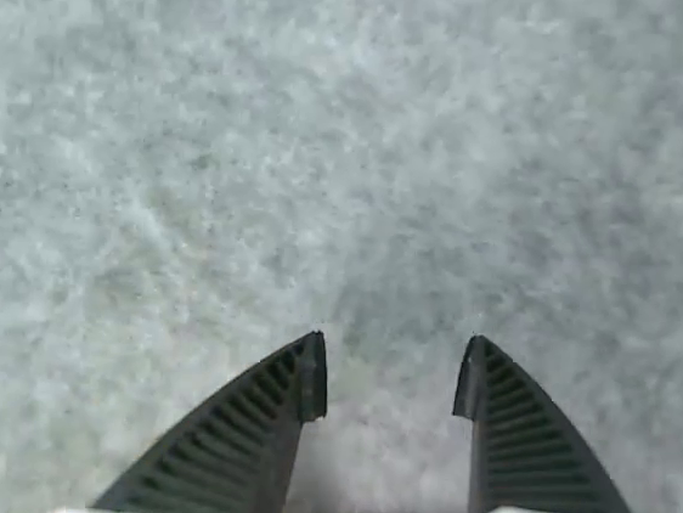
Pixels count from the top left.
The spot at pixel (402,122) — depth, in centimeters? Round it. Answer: 14 cm.
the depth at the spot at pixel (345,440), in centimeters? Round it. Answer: 15 cm.
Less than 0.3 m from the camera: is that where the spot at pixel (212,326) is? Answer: Yes.
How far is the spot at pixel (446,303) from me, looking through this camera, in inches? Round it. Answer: 6 in.
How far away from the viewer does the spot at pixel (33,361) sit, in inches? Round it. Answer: 6 in.
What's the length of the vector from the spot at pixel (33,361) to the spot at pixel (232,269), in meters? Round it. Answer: 0.06 m.
